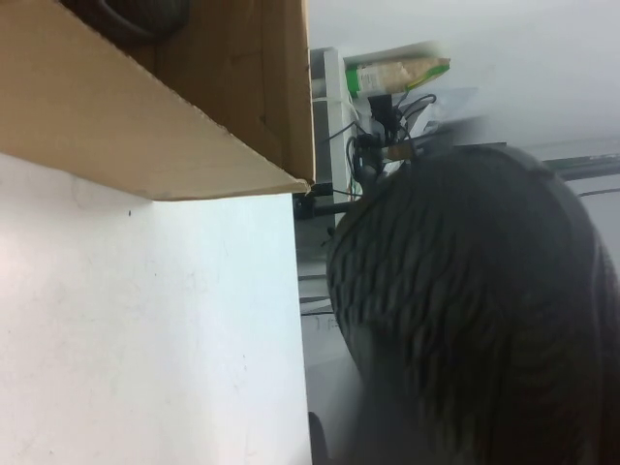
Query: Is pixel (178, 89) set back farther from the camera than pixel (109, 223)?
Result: yes
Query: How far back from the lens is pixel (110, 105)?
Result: 23.1 cm
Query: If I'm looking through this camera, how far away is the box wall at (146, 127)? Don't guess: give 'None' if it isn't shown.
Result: 26.0 cm
